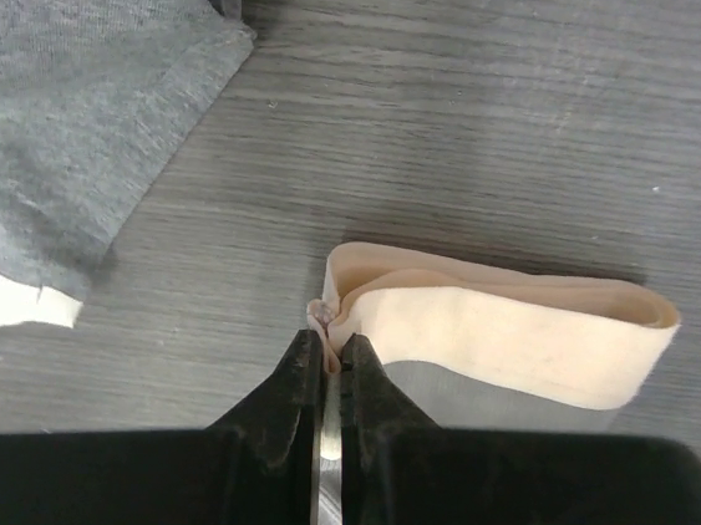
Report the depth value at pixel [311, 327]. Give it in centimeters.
Roughly 14.3 cm.
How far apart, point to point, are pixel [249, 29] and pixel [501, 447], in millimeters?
I get 117 mm.
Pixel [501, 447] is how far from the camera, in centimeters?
The depth is 3.3 cm.
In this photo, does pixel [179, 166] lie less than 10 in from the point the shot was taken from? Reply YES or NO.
YES
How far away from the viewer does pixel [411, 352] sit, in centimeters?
About 18.7 cm.
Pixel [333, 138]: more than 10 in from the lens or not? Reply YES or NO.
NO
